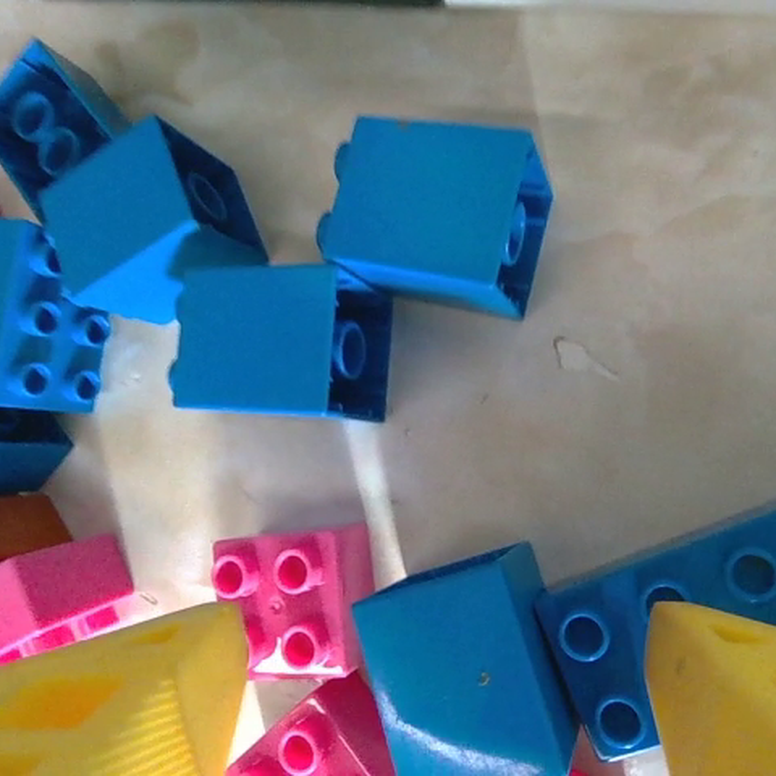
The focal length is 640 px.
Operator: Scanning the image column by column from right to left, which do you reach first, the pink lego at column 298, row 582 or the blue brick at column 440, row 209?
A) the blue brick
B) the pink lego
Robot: A)
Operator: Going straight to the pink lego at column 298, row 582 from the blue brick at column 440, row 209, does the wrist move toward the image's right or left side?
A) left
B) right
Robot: A)
